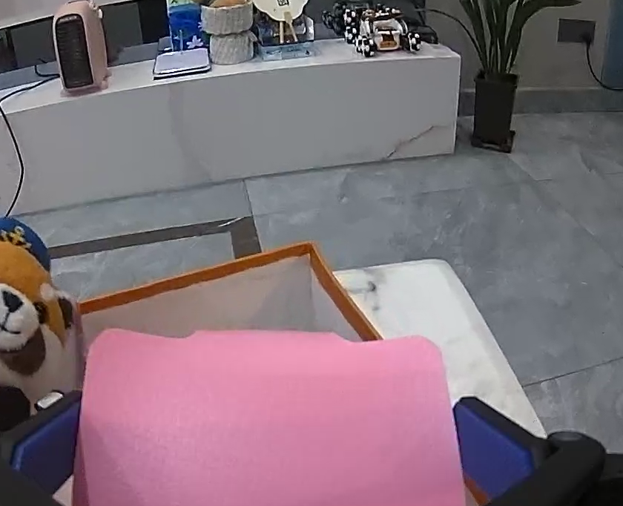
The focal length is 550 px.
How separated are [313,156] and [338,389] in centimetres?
140.9

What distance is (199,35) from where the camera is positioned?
4.839 feet

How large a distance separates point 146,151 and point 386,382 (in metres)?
1.367

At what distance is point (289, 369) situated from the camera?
0.132 metres

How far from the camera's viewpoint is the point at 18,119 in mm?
1255

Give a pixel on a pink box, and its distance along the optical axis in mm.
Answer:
[267, 437], 120 mm

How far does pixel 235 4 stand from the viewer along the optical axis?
1.327m

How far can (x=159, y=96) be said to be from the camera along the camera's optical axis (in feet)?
4.329

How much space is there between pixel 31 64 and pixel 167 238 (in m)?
0.791

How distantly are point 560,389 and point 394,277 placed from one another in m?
0.569

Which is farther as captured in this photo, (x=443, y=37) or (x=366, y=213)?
(x=443, y=37)

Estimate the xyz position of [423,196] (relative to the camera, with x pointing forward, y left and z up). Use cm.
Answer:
(140.0, -28.5, 14.5)

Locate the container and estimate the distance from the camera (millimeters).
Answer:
[211, 288], 316 millimeters

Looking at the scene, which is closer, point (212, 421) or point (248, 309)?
point (212, 421)

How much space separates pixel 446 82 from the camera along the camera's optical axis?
1.464m

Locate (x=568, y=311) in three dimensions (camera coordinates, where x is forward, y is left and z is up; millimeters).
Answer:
(1034, -518, -113)

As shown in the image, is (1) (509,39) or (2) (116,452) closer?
(2) (116,452)

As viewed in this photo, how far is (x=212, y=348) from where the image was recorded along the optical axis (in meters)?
0.134

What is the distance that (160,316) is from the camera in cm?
31.1
